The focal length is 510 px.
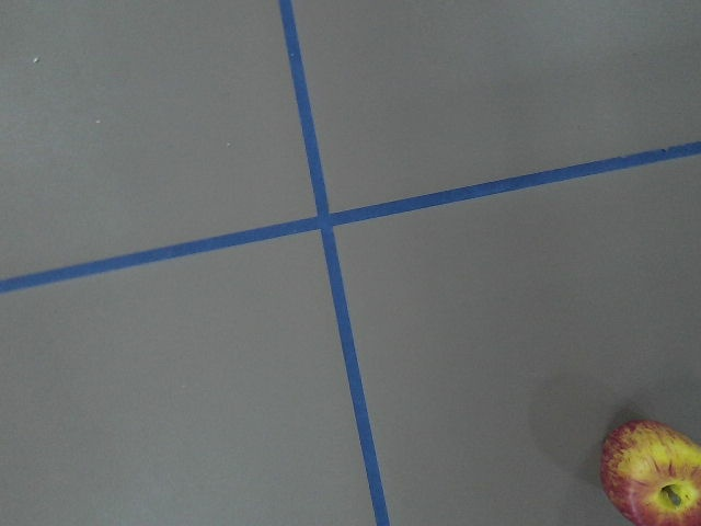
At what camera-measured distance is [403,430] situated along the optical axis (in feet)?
1.27

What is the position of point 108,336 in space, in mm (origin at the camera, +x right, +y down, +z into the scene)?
(-187, 55, 394)

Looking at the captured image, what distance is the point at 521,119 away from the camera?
15.45 inches

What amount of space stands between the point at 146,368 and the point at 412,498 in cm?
22.6

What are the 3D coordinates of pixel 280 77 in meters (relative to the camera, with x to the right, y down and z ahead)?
(-0.055, -0.147, 0.396)

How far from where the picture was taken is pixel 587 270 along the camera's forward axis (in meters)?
0.39

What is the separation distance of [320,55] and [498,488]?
1.179 feet

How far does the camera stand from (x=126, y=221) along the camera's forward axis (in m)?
0.40

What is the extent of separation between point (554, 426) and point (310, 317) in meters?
0.20

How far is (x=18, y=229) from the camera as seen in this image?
1.303 feet

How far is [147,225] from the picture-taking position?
39.5 centimetres

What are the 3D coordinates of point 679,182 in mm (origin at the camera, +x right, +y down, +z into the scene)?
(252, -64, 389)

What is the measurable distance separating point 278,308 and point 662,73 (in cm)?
34.6

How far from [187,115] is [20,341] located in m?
0.22

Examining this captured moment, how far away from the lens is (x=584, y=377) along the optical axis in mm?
387

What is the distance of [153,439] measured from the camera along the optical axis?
0.39m

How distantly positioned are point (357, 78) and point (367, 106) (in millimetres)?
24

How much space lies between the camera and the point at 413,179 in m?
0.39
